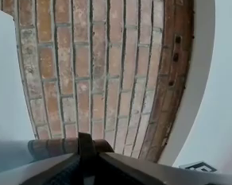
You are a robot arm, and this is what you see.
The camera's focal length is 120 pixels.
Operator: Is the surface at x=68, y=54 more in the foreground than the surface at x=82, y=126? Answer yes or no.
Robot: Yes.
Operator: Is the surface at x=59, y=88 more in the foreground than the surface at x=13, y=44? Answer yes or no.
Robot: No.
Operator: Is the surface at x=90, y=25 more in the foreground than the surface at x=175, y=29? Answer yes or no.
Robot: Yes.
